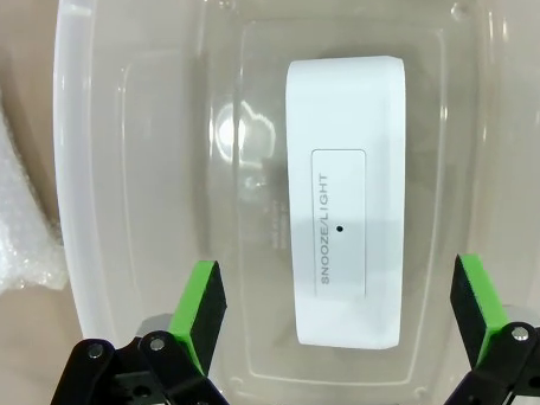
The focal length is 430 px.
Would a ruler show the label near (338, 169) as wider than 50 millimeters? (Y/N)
N
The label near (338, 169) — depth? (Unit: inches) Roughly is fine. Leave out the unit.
7
